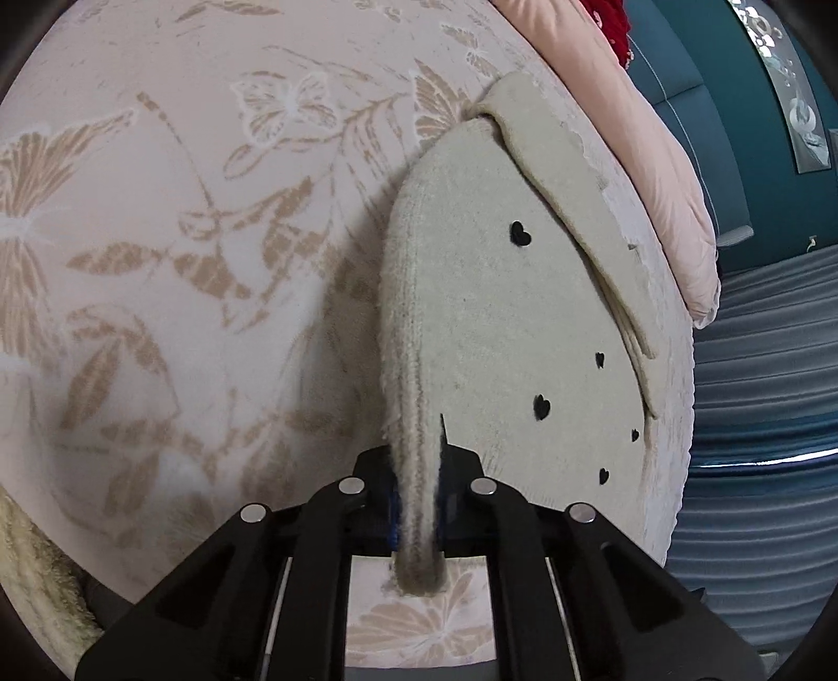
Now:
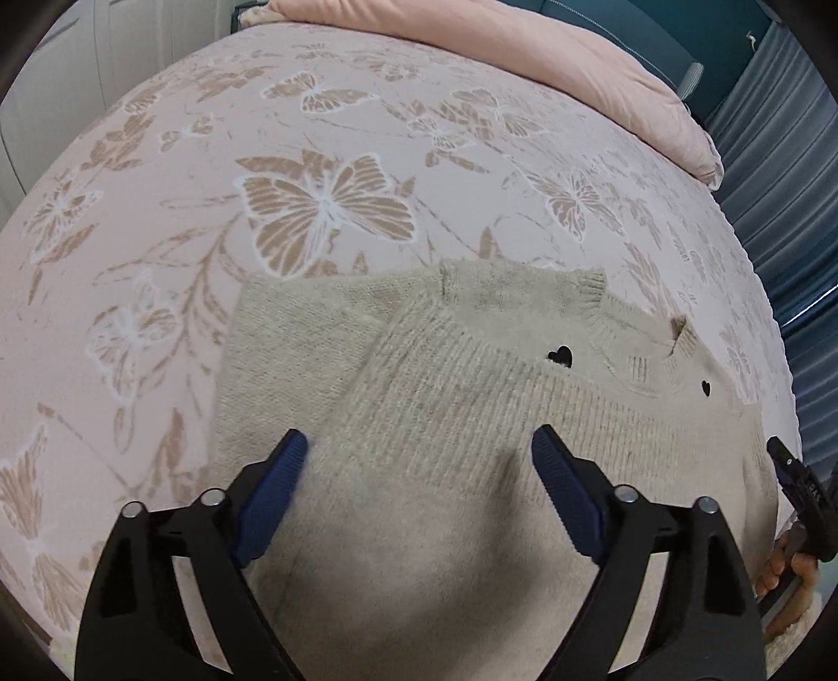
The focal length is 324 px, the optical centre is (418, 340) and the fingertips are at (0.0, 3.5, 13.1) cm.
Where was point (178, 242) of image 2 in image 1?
[357, 76]
